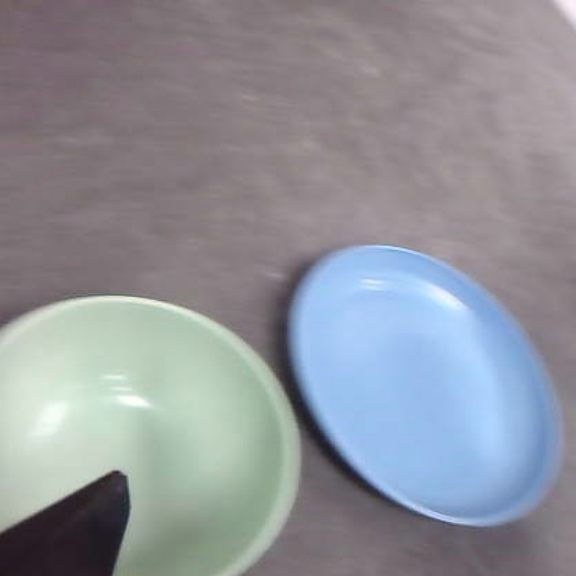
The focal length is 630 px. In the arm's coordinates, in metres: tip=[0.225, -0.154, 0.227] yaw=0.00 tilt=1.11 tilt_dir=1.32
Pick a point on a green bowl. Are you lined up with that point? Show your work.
Green bowl: at (96, 385)
Where the gripper would land, going straight down: below the image
Error right in the image ≈ -0.057 m
Error up in the image ≈ 0.124 m
Image right, in the arm's axes = (cos(yaw), sin(yaw)) = (cos(0.00), sin(0.00)) = (1.000, 0.000)
Image up, in the arm's axes = (-sin(yaw), cos(yaw)) = (0.000, 1.000)
Move = error right · image right + error up · image up = -0.057 · (1.000, 0.000) + 0.124 · (0.000, 1.000) = (-0.057, 0.124) m
Goal = tip + move = (0.225, -0.154) + (-0.057, 0.124) = (0.168, -0.030) m
Distance to move = √((-0.057)² + 0.124²) = 0.136 m
Lined up (within 0.02 m)? 0.136 ≥ 0.02, so no
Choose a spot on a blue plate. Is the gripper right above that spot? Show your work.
Blue plate: at (424, 380)
Where the gripper would land, going straight down: below the image
Error right in the image ≈ 0.139 m
Error up in the image ≈ 0.194 m
Image right, in the arm's axes = (cos(yaw), sin(yaw)) = (cos(0.00), sin(0.00)) = (1.000, 0.000)
Image up, in the arm's axes = (-sin(yaw), cos(yaw)) = (0.000, 1.000)
Move = error right · image right + error up · image up = 0.139 · (1.000, 0.000) + 0.194 · (0.000, 1.000) = (0.139, 0.194) m
Goal = tip + move = (0.225, -0.154) + (0.139, 0.194) = (0.364, 0.040) m
Distance to move = √(0.139² + 0.194²) = 0.239 m
Lined up (within 0.02 m)? 0.239 ≥ 0.02, so no
